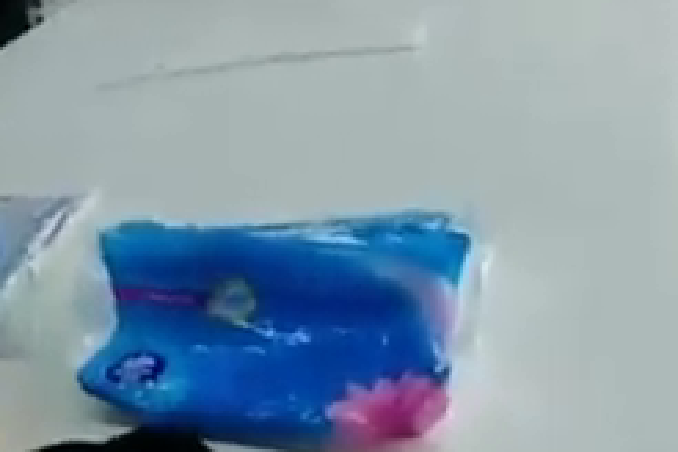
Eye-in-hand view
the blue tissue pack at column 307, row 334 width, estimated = 0.076 meters
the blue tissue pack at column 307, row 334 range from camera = 0.196 meters
